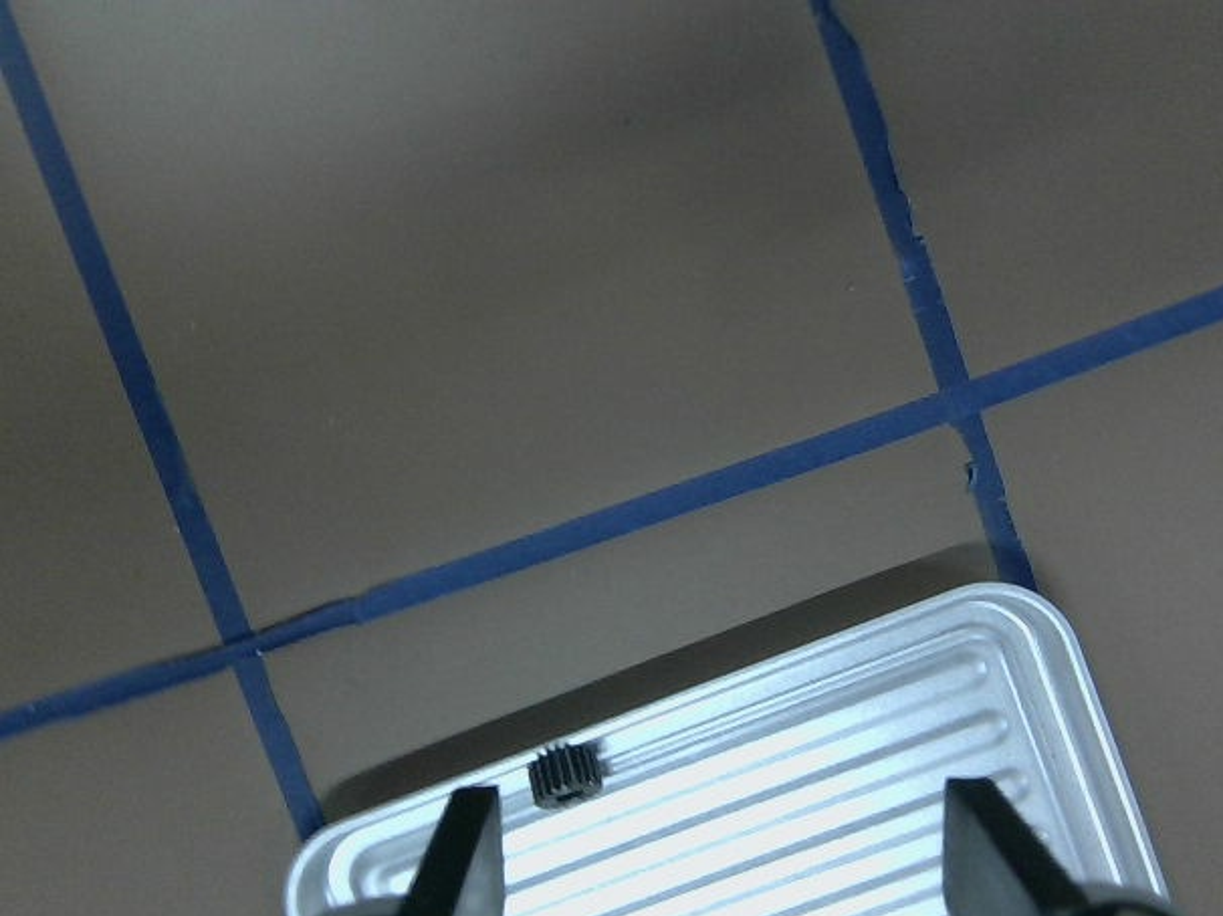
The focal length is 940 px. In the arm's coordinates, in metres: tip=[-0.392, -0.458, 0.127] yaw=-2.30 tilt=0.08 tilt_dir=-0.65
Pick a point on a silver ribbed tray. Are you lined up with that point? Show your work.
Silver ribbed tray: pixel (763, 826)
Spot straight below the gripper: (692, 654)
Offset right in the image ≈ 0.021 m
Offset up in the image ≈ -0.055 m
Image right, in the arm's axes = (cos(yaw), sin(yaw)) = (cos(-2.30), sin(-2.30)) = (-0.666, -0.746)
Image up, in the arm's axes = (-sin(yaw), cos(yaw)) = (0.746, -0.666)
Move = offset right · image right + offset up · image up = 0.021 · (-0.666, -0.746) + (-0.055) · (0.746, -0.666) = (-0.055, 0.021) m
Goal = tip + move = (-0.392, -0.458) + (-0.055, 0.021) = (-0.447, -0.437) m
Distance to move = √((-0.055)² + 0.021²) = 0.059 m
Lined up (within 0.02 m)? 0.059 ≥ 0.02, so no
